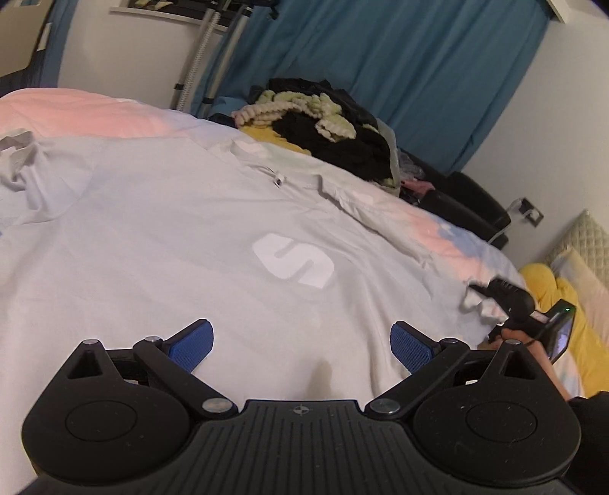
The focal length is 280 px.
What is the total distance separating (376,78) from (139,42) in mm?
1289

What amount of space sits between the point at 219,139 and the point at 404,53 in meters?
1.365

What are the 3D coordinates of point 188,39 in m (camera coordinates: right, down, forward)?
(-0.566, -1.080, 1.039)

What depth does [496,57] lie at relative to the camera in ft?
3.813

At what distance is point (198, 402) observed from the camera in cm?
5.8

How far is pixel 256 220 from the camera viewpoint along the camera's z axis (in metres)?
0.328

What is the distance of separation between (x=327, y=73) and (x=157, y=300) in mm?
1490

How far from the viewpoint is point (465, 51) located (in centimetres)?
116.2

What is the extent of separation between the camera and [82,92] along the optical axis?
33.1 centimetres

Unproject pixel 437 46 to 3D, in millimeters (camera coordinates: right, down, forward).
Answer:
(763, -1175, 1146)

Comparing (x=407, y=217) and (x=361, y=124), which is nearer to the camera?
(x=407, y=217)

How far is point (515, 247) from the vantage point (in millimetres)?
1275

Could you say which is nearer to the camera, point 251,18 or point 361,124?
point 251,18

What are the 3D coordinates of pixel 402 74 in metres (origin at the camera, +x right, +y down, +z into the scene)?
(0.563, -1.004, 1.281)

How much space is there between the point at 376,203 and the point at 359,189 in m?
0.046

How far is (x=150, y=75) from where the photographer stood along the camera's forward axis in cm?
111.5

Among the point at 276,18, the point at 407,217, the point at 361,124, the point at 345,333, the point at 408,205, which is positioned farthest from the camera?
the point at 361,124

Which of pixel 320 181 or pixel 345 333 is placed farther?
pixel 320 181

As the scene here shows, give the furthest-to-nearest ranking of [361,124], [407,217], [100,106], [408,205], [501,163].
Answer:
[501,163] → [361,124] → [408,205] → [407,217] → [100,106]

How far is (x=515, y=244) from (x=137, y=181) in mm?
1717

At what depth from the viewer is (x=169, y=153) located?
0.303m

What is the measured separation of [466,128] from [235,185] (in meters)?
1.838

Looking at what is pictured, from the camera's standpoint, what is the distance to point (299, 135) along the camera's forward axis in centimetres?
108.3
